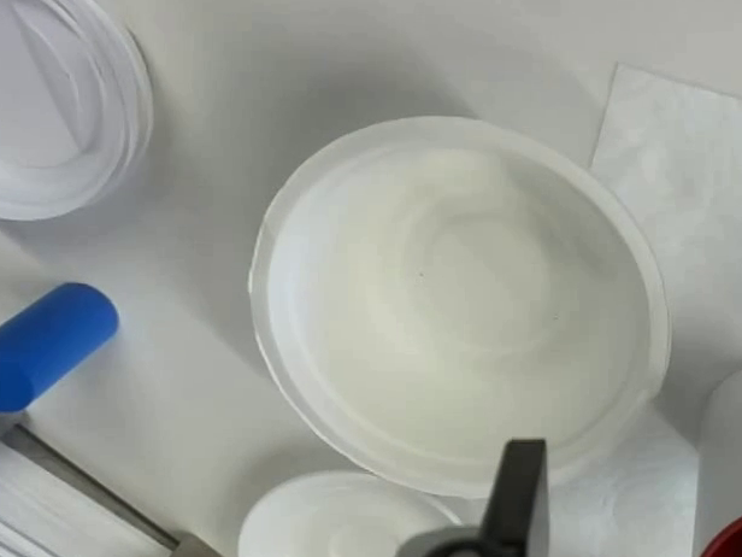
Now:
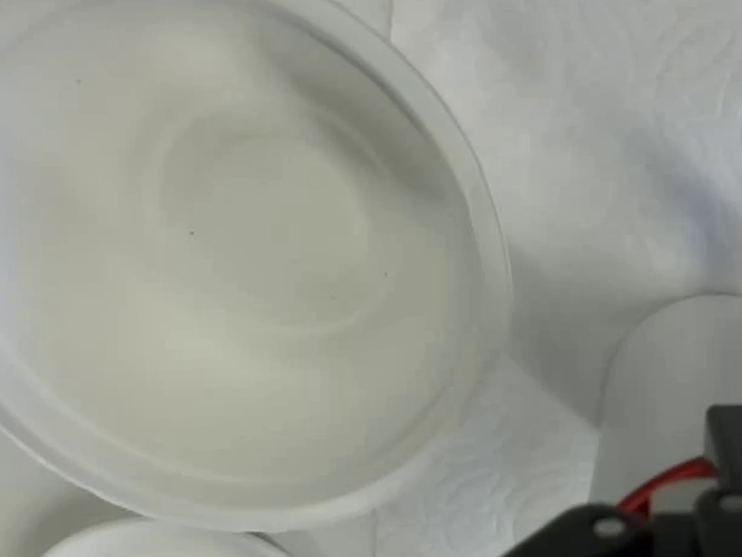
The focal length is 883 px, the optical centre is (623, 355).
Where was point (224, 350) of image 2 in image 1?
[430, 359]
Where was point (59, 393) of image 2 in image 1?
[334, 388]
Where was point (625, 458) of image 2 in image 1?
[733, 484]
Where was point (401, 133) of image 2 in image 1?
[593, 232]
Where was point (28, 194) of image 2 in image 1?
[329, 248]
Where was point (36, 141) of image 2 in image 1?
[344, 214]
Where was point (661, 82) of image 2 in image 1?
out of view
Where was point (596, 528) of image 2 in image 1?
on the gripper
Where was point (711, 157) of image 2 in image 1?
out of view
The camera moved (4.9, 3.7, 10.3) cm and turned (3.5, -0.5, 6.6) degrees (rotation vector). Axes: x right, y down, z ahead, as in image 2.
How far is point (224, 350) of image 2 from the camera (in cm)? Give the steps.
Match in image 1: (430, 359)
Lens distortion: small
With the camera's turn undone = (430, 359) rotated by (-3.5, 0.5, -6.6) degrees = (442, 435)
Parallax in x = 442 - 224 = 218 px
Pixels from centre = 442 - 623 = -181 px
Depth = (focal length * move right - pixels from centre * move ahead) / parallax = (883 * 4.9 - (-181) * 10.3) / 218 = (4326.7 - (-1864.3)) / 218 = 6191 / 218 = 28.4 cm
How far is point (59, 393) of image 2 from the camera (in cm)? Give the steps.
Match in image 1: (334, 388)
Lens distortion: small
With the camera's turn undone = (334, 388) rotated by (-3.5, 0.5, -6.6) degrees = (350, 475)
Parallax in x = 350 - 59 = 291 px
Pixels from centre = 350 - 623 = -273 px
Depth = (focal length * move right - pixels from centre * move ahead) / parallax = (883 * 4.9 - (-273) * 10.3) / 291 = (4326.7 - (-2811.9)) / 291 = 7138.6 / 291 = 24.5 cm
